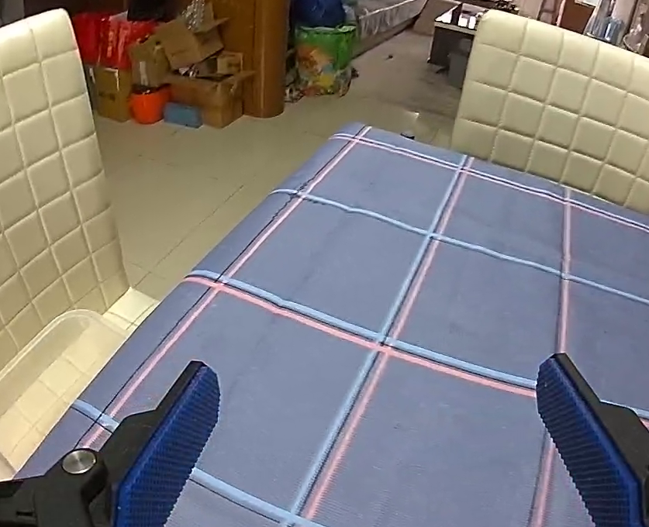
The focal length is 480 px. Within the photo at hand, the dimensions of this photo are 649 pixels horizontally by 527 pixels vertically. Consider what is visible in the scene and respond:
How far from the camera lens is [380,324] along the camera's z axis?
41.3 cm

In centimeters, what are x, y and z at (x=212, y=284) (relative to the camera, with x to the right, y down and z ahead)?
(-10.5, 2.0, 43.8)

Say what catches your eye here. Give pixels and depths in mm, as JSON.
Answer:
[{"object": "cloth", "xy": [455, 291], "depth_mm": 450}]

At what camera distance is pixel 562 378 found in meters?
0.101

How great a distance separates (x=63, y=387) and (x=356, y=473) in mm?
579

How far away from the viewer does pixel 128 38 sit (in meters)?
2.129

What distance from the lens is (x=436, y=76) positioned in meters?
3.266

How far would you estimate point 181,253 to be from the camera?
5.391 ft

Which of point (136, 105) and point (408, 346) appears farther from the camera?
point (136, 105)

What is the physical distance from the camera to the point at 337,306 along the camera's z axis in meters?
0.426

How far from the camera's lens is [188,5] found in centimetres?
219.0

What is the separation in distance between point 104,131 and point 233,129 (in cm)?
71.8

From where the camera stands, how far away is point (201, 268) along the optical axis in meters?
0.455

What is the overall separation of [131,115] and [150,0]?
636mm

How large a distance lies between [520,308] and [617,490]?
392 mm

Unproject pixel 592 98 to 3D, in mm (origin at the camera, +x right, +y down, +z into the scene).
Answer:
(427, -266, 647)

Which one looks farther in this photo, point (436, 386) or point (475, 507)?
point (436, 386)

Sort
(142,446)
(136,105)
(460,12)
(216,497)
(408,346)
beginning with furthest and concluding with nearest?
(460,12) → (136,105) → (408,346) → (216,497) → (142,446)
